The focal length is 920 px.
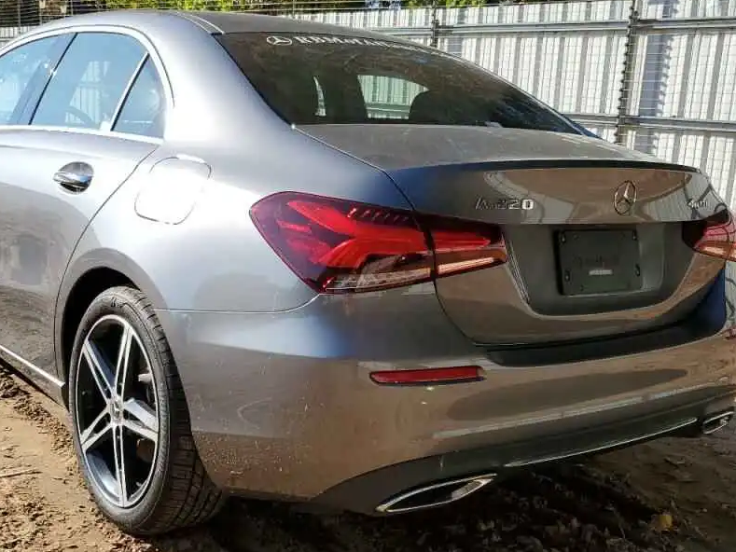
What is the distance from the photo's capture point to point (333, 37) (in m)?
3.34

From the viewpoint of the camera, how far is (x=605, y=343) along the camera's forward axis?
2511 mm

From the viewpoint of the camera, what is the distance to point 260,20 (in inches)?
131

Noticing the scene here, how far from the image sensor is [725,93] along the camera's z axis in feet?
26.5

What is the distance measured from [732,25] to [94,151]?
6.52 metres

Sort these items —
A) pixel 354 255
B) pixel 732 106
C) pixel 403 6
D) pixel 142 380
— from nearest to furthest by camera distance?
1. pixel 354 255
2. pixel 142 380
3. pixel 732 106
4. pixel 403 6

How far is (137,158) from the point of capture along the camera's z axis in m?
2.77

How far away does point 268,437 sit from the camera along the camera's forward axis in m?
2.27

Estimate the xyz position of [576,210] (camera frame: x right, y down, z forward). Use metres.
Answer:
(0.53, -0.17, 2.42)

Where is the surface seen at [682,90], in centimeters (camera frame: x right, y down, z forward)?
(270, -159, 832)

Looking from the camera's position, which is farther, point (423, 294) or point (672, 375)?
point (672, 375)

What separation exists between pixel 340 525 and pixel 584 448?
900 millimetres

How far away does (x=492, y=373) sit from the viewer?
226 centimetres

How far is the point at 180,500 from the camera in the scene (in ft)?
8.39

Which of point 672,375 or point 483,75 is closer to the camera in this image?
point 672,375

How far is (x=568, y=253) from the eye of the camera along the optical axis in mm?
2424

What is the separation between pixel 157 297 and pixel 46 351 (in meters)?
0.88

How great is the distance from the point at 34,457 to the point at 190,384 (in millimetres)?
1301

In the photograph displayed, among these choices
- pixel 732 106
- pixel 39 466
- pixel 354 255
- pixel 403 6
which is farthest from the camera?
pixel 403 6

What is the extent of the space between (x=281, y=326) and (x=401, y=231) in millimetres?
364

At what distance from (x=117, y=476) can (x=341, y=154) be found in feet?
4.11

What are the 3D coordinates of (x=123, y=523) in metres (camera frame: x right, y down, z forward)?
(-0.74, 0.75, 2.73)

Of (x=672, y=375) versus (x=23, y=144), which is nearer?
(x=672, y=375)
